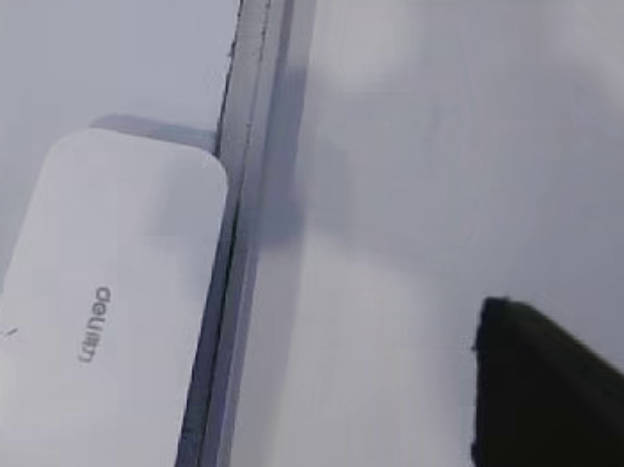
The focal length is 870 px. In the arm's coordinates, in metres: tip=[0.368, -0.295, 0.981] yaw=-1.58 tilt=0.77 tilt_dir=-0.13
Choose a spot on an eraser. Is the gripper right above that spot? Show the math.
Eraser: at (102, 352)
Going straight down, the gripper lands at: (163, 420)
Error right in the image ≈ -0.018 m
Error up in the image ≈ 0.019 m
Image right, in the arm's axes = (cos(yaw), sin(yaw)) = (cos(-1.58), sin(-1.58)) = (-0.009, -1.000)
Image up, in the arm's axes = (-sin(yaw), cos(yaw)) = (1.000, -0.009)
Move = error right * image right + error up * image up = -0.018 * (-0.009, -1.000) + 0.019 * (1.000, -0.009) = (0.019, 0.018) m
Goal = tip + move = (0.368, -0.295) + (0.019, 0.018) = (0.387, -0.277) m
Length of the move = sqrt(0.019^2 + 0.018^2) = 0.026 m
Lined up (within 0.02 m)? 0.026 >= 0.02, so no
